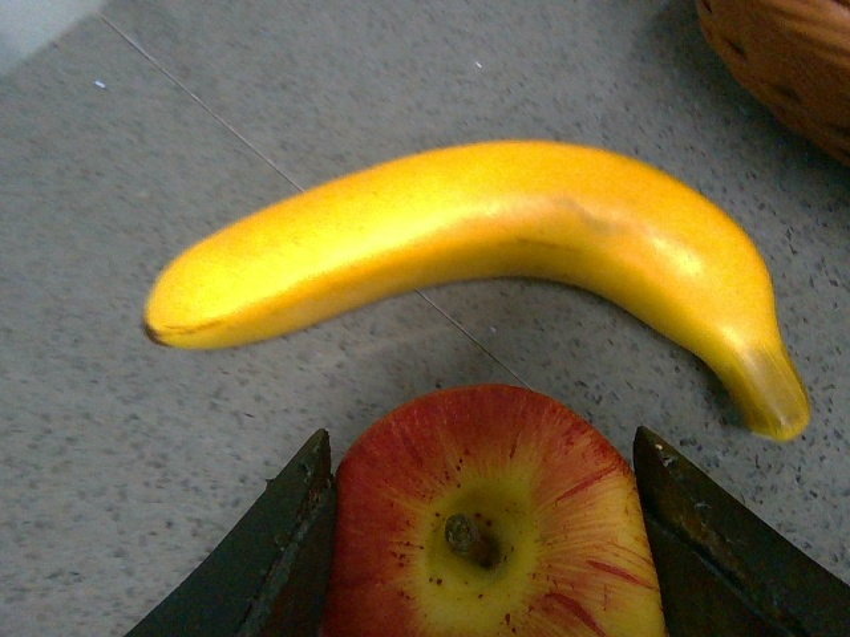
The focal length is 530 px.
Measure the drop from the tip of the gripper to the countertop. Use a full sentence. To bring its tips level with the countertop, the hand must descend 0.059 m.
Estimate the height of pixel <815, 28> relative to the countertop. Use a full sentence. Relative to the countertop, the height of pixel <815, 28> is 0.059 m.
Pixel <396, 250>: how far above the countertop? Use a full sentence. Pixel <396, 250> is 0.032 m above the countertop.
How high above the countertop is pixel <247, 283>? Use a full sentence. Relative to the countertop, the height of pixel <247, 283> is 0.032 m.
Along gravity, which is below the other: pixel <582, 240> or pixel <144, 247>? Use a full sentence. The one that's lower is pixel <144, 247>.
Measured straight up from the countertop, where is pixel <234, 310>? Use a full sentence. Relative to the countertop, the height of pixel <234, 310> is 0.029 m.
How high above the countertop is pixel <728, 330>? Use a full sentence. Measured up from the countertop, pixel <728, 330> is at 0.027 m.
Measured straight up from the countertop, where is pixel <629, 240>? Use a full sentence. Measured up from the countertop, pixel <629, 240> is at 0.035 m.
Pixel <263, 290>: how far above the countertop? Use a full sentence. Relative to the countertop, the height of pixel <263, 290> is 0.031 m.
